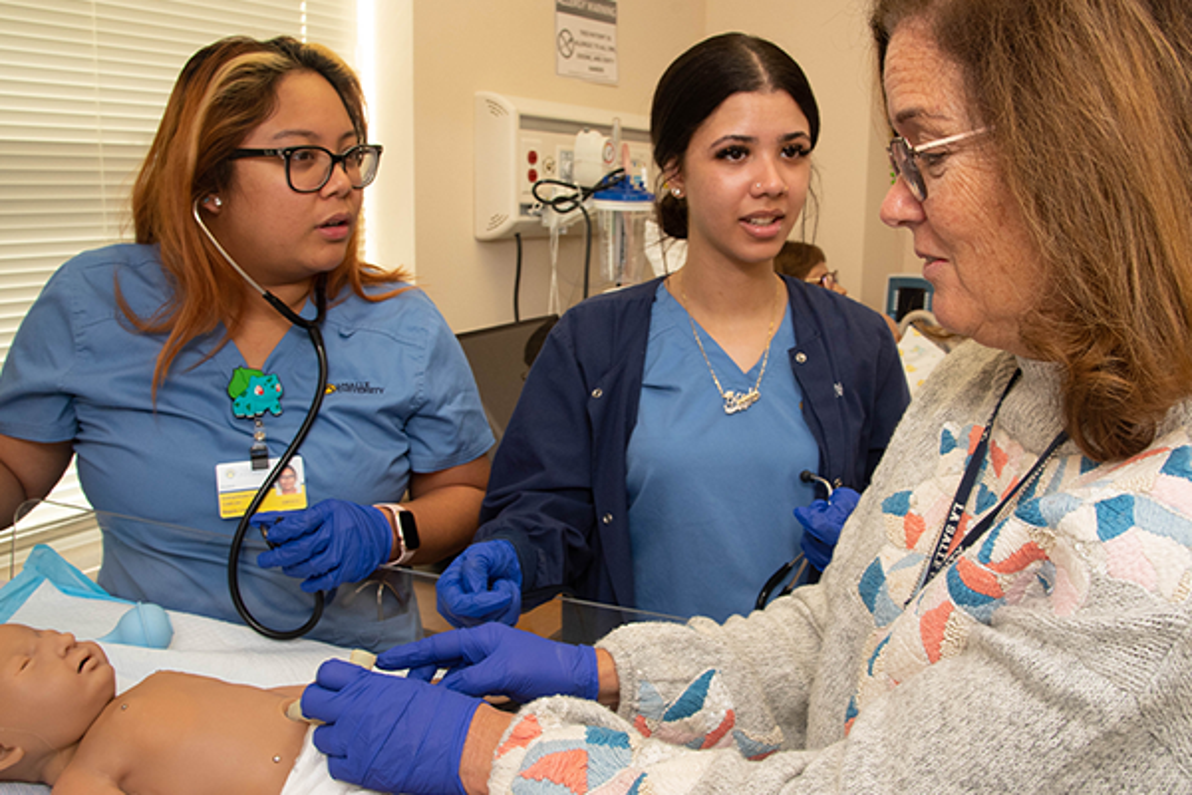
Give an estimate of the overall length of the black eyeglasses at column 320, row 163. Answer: 15.5 centimetres.
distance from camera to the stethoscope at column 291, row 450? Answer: 116.4 centimetres.
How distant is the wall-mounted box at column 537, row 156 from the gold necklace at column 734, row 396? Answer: 79.4 centimetres.
